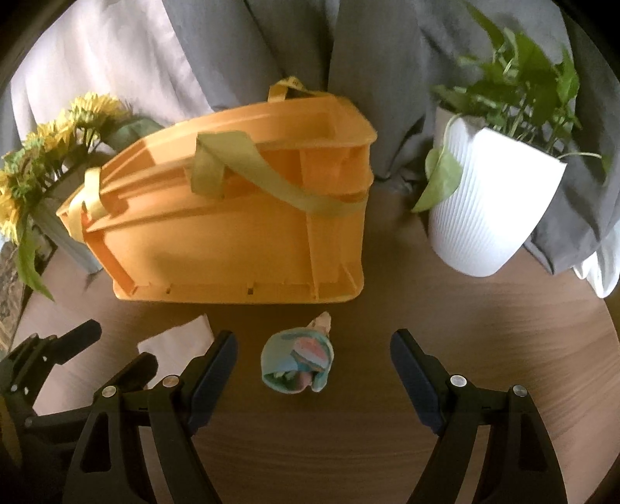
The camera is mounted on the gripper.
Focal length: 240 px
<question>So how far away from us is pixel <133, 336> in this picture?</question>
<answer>Approx. 0.192 metres.</answer>
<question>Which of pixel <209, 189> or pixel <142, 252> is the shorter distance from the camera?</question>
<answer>Pixel <209, 189>.</answer>
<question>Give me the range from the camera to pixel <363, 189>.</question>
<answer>Approx. 0.124 metres.</answer>
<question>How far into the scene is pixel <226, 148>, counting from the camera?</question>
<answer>Approx. 0.095 metres.</answer>
